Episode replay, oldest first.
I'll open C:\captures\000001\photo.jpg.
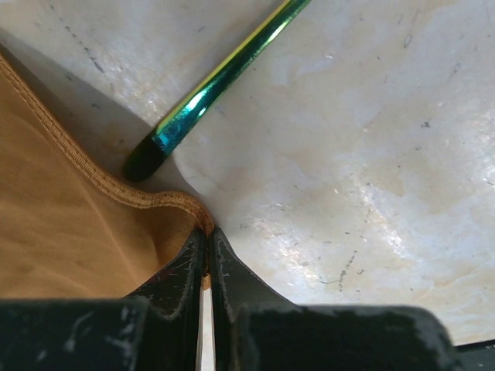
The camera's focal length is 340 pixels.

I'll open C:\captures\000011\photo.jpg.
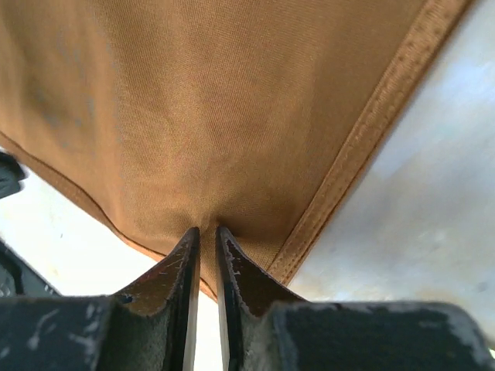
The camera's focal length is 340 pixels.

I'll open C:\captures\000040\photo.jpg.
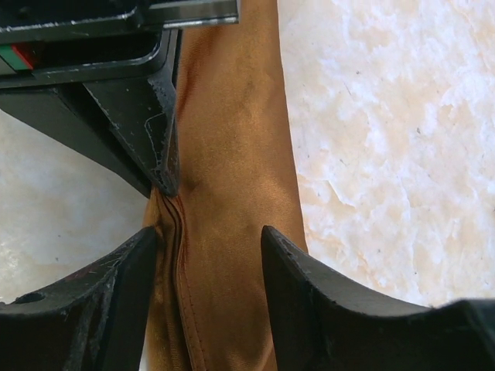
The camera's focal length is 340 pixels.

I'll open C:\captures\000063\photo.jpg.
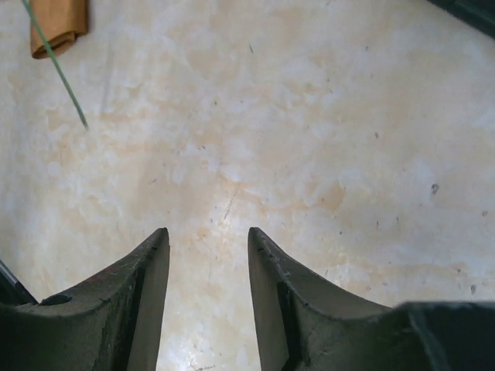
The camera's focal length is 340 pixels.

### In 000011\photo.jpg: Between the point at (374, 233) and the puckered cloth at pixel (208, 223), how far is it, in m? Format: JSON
{"value_m": 0.068}

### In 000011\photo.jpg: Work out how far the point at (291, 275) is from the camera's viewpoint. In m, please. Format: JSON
{"value_m": 0.139}

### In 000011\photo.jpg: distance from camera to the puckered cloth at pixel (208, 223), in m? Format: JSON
{"value_m": 0.148}

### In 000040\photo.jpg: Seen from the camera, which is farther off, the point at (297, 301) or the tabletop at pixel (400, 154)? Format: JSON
{"value": "tabletop at pixel (400, 154)"}

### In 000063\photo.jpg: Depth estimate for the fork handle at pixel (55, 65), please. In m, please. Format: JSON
{"value_m": 0.385}

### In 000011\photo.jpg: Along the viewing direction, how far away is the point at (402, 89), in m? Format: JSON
{"value_m": 0.093}

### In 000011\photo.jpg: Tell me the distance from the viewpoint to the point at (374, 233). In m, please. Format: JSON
{"value_m": 0.117}

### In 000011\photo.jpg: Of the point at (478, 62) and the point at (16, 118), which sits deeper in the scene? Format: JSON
{"value": "point at (16, 118)"}

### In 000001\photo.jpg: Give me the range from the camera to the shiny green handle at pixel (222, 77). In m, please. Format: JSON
{"value_m": 0.102}

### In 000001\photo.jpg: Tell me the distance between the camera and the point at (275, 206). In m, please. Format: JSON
{"value_m": 0.137}

